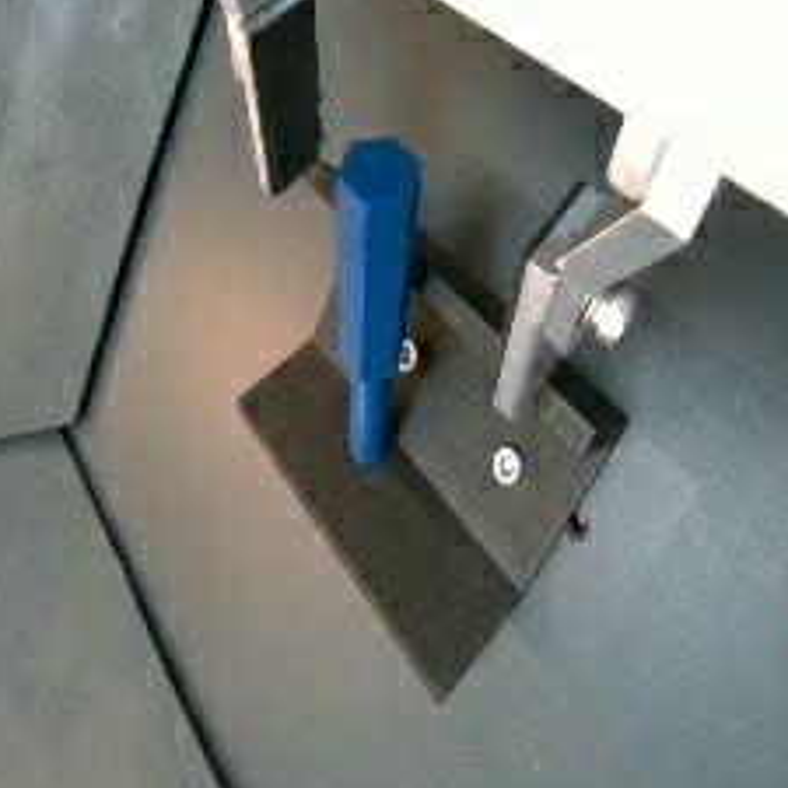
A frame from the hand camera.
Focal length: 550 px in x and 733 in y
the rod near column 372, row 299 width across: 2 cm
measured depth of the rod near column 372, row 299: 15 cm
